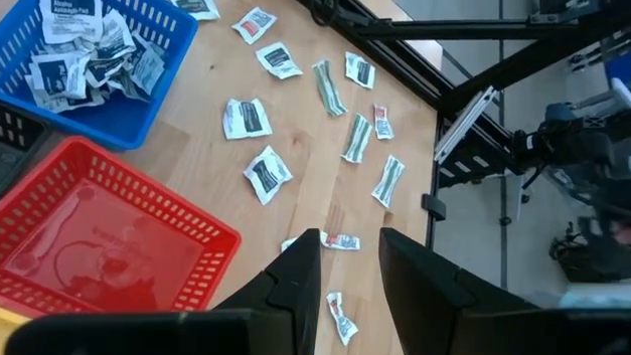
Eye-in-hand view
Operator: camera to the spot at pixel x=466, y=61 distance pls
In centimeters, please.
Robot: 254.0 cm
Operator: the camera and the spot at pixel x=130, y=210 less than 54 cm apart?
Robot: yes
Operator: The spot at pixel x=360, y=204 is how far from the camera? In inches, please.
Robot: 17.7 in
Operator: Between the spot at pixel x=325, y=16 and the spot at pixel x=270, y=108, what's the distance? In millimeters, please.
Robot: 198 mm
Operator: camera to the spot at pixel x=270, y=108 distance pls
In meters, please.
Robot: 0.412 m
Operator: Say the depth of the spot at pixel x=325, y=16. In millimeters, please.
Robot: 503 mm
